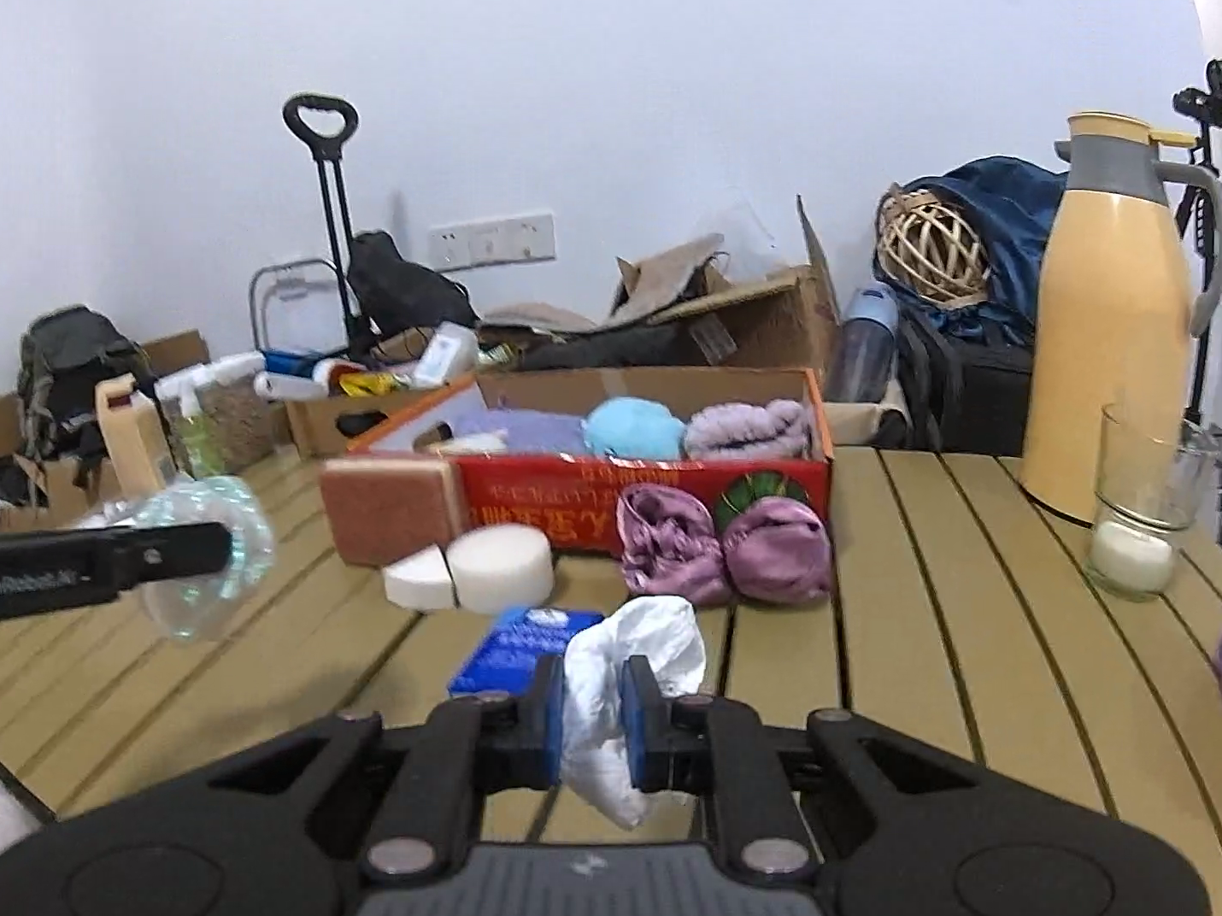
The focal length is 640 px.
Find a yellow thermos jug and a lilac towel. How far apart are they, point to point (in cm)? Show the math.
Yellow thermos jug: pixel (1119, 318), depth ≈ 30.0 cm
Lilac towel: pixel (672, 553), depth ≈ 33.6 cm
Offset in the image plane ≈ 34.6 cm
Depth offset = 33.6 − 30.0 = 3.6 cm
Total distance = √(offset in the image plane² + depth offset²) = √(34.6² + 3.6²) = 34.8 cm
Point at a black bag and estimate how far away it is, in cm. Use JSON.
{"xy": [985, 418], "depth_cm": 64.8}
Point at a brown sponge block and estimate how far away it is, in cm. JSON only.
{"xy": [387, 507], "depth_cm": 38.9}
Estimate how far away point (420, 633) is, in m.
0.341
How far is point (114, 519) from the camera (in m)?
0.555
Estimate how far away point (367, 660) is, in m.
0.318
